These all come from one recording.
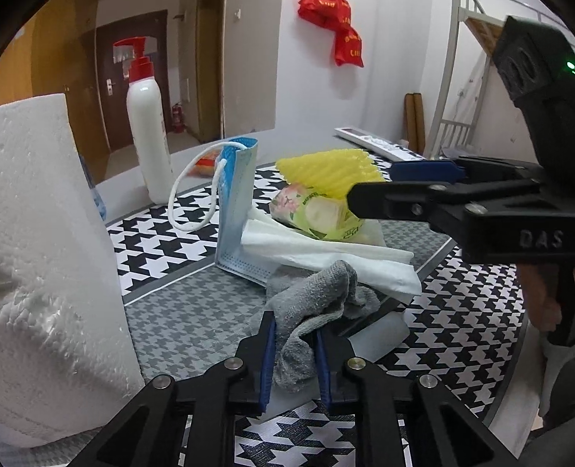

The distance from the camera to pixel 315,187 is 180 mm.
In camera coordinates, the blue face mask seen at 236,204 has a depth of 155 mm.
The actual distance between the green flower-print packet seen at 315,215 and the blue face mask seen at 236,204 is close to 60 mm.
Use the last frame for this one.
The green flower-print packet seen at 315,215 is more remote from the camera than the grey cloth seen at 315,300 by 80 mm.
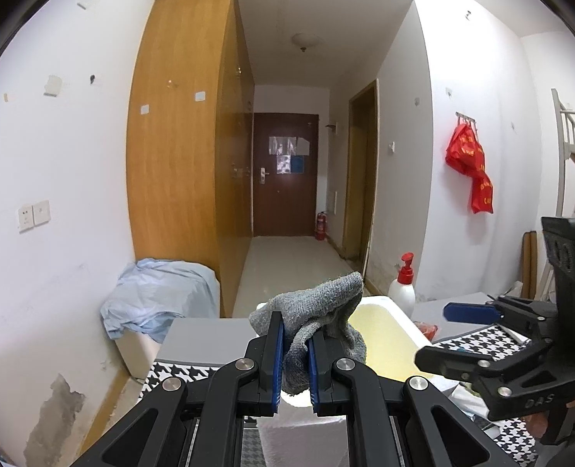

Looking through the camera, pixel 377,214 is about 2020 mm away.
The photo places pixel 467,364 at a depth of 92 mm.
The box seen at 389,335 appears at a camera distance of 250 mm.
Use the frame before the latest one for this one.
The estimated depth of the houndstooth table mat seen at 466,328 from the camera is 140 mm.
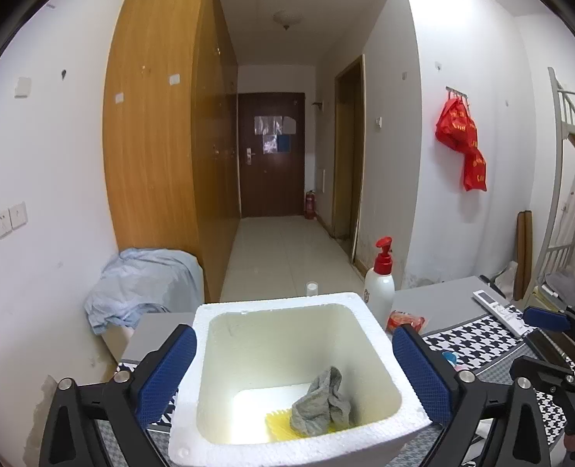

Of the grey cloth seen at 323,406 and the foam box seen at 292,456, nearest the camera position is the foam box.
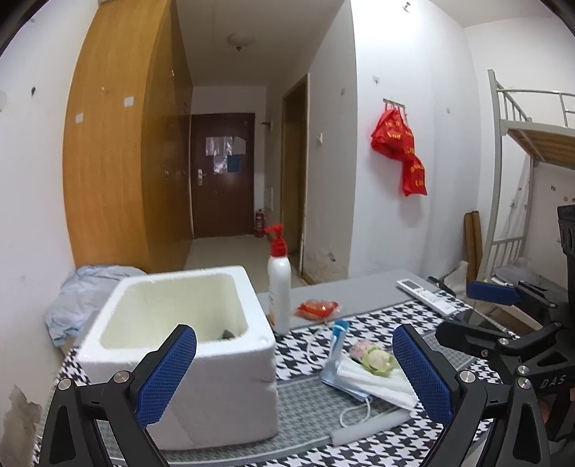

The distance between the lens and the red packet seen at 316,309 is 461 mm.
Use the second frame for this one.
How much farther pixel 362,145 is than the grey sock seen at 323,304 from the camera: 2491 mm.
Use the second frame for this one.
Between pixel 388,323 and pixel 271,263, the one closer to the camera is pixel 388,323.
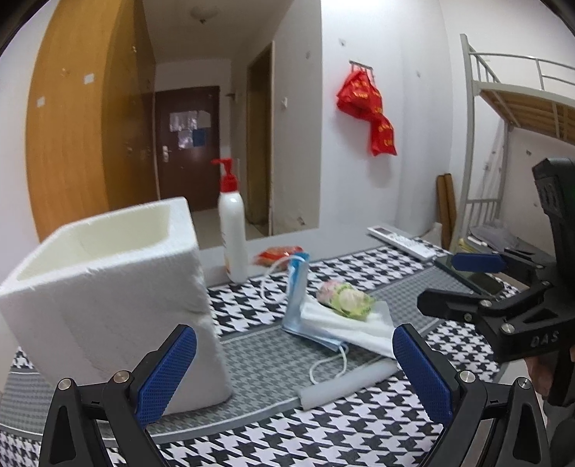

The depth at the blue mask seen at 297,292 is 270 mm.
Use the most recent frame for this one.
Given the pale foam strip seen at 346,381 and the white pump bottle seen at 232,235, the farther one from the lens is the white pump bottle.
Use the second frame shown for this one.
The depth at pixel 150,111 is 1107 mm.
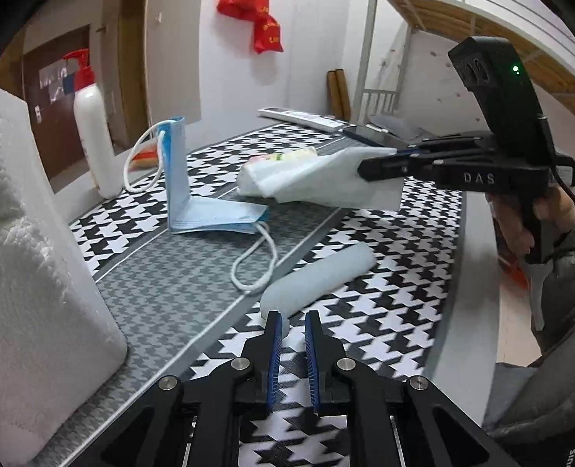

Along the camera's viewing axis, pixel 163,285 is 153 mm out.
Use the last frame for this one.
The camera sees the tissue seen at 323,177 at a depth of 184 mm.
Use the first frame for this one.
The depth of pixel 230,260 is 175 mm.
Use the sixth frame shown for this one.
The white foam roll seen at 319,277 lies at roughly 153 mm from the camera.
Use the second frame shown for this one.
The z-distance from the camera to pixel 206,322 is 486 mm.
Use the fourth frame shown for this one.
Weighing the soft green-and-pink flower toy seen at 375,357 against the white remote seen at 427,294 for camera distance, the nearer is the soft green-and-pink flower toy.
